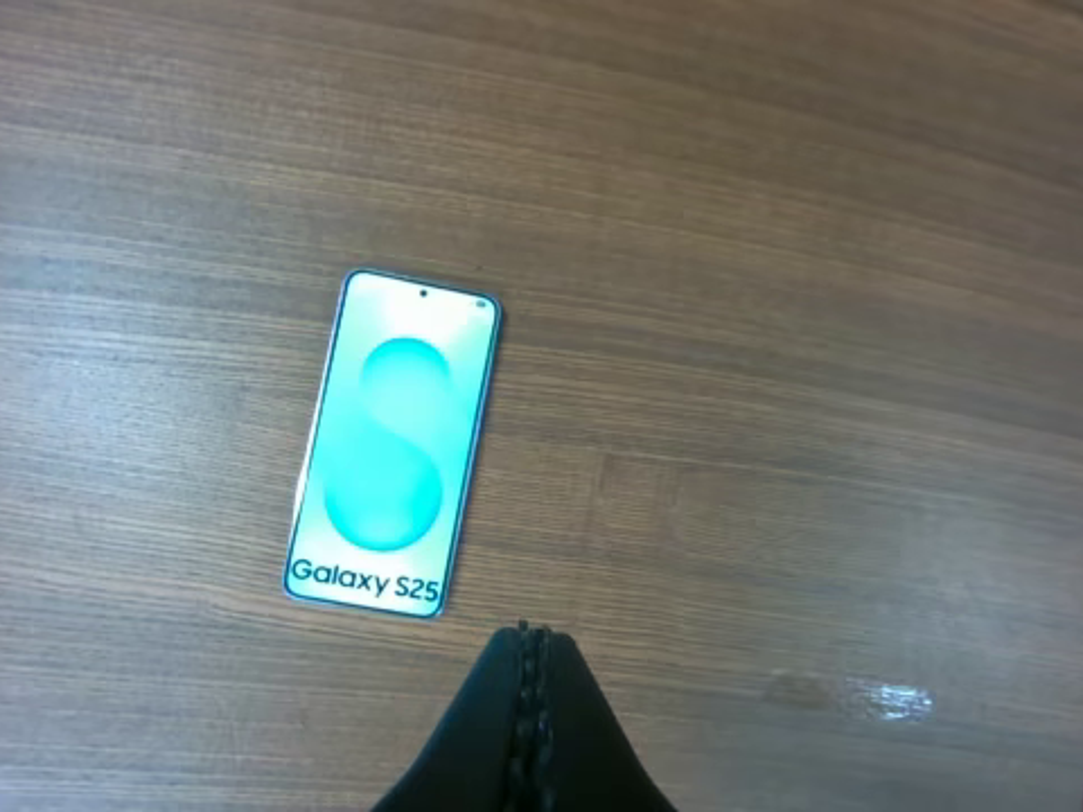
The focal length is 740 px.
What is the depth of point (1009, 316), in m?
0.383
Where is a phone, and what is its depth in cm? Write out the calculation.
Pixel: (416, 328)
Opposite edges: (358, 606), (424, 283)
Apparent span = sqrt((424 - 358)**2 + (606 - 283)**2) = 330 px
Physical span ~ 14.4 cm
Depth = focal length * physical span / apparent span = 740 * 14.4 / 330 = 32.3 cm
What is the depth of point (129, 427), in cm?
31.3
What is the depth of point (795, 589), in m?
0.357
